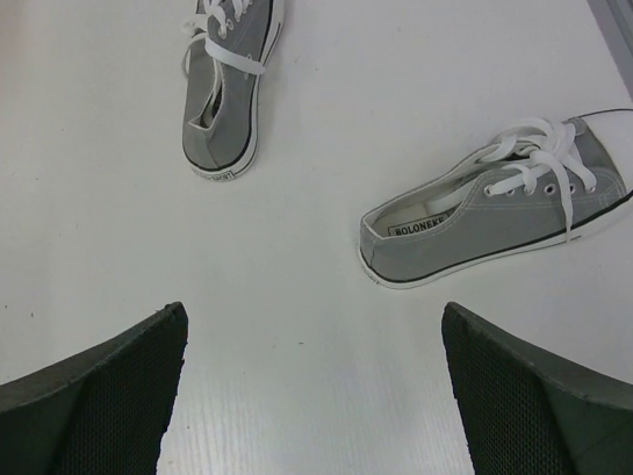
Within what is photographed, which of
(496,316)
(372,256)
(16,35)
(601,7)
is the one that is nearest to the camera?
(372,256)

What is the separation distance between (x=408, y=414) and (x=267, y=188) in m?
0.221

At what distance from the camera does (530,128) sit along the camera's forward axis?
309 millimetres

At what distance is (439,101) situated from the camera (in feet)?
1.373

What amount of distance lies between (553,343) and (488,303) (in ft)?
0.179

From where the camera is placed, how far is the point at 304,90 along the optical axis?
1.443 ft

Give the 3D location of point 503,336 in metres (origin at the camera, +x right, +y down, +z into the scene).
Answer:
(0.047, 0.025, 0.112)

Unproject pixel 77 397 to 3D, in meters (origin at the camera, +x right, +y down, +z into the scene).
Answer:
(-0.044, 0.029, 0.082)

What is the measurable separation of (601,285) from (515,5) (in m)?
0.283

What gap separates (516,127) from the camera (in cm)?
31.0

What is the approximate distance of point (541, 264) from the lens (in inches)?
14.10

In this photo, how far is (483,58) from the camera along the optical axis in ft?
1.407

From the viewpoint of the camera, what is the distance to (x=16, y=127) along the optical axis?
468mm

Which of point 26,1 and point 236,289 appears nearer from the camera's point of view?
point 236,289

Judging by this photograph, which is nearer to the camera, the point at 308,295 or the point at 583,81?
the point at 308,295

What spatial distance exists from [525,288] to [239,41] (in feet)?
1.033

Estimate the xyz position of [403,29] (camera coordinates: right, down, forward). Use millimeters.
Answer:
(86, -205, 451)

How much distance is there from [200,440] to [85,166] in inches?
11.06

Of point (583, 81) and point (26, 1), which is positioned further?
point (26, 1)

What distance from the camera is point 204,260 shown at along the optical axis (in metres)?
0.393

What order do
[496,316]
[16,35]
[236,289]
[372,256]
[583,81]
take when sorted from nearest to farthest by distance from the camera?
1. [372,256]
2. [496,316]
3. [236,289]
4. [583,81]
5. [16,35]

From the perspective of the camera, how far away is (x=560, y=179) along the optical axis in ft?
0.997

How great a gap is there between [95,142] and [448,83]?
34.6 cm
